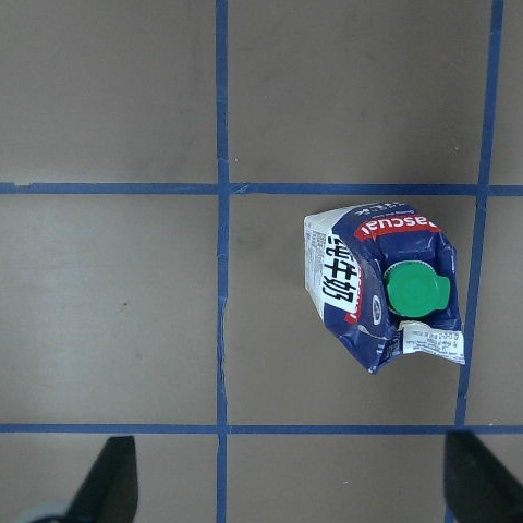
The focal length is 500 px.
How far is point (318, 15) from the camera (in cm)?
43.3
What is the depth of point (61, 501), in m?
0.522
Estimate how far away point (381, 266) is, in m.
0.293
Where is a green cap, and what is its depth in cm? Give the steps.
Position in the image: (417, 291)
Edge pixels: (388, 294), (449, 281)
Size in the image = sqrt((449 - 388)^2 + (294 - 281)^2) = 62 px
Actual size ≈ 3.5 cm
Distance = focal length * actual size / size in the image = 500 * 3.5 / 62 = 28.2 cm
